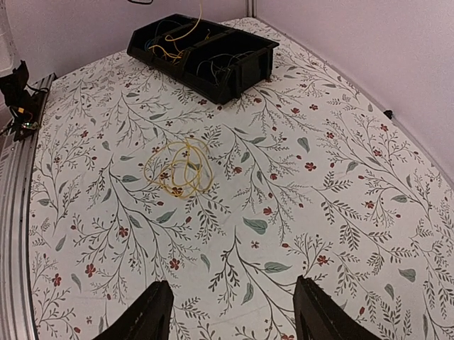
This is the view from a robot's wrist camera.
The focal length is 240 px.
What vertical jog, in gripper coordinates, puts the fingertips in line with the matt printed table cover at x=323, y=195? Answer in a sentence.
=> The up/down offset of the matt printed table cover at x=323, y=195 from the tool axis, in gripper coordinates, is 0.084 m down.
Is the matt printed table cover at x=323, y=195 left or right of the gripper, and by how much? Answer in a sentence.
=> I need to move sideways to line up with the matt printed table cover, and the move is 0.135 m to the right.
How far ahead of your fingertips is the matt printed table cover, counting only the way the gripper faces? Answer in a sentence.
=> The fingertips would draw even with the matt printed table cover after a forward move of 0.212 m.
